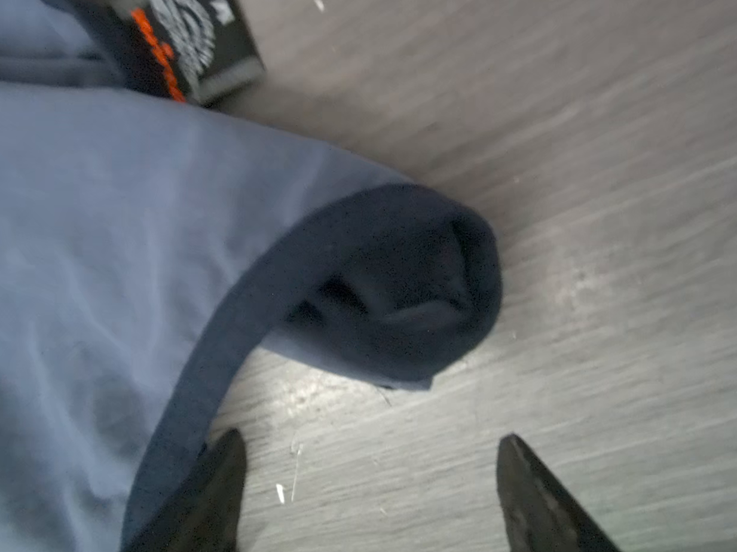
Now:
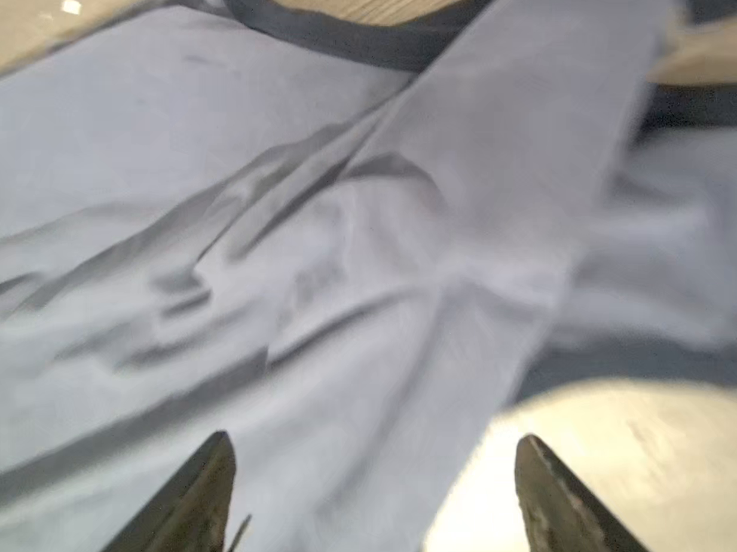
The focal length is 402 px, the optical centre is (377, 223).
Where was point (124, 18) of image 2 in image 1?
out of view
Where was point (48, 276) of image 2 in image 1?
out of view
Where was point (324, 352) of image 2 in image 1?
out of view
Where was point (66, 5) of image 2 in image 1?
out of view
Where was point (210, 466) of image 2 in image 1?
on the gripper
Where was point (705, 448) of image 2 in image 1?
out of view
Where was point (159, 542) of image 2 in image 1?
on the gripper
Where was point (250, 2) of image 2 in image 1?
out of view
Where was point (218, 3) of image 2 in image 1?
out of view
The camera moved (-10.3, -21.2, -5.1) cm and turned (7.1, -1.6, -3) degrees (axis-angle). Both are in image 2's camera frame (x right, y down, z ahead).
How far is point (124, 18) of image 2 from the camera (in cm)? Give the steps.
Match in image 1: out of view, so can't triangulate
Estimated depth ≈ 21.2 cm
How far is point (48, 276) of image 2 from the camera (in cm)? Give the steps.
Match in image 1: out of view, so can't triangulate
Estimated depth ≈ 24.4 cm
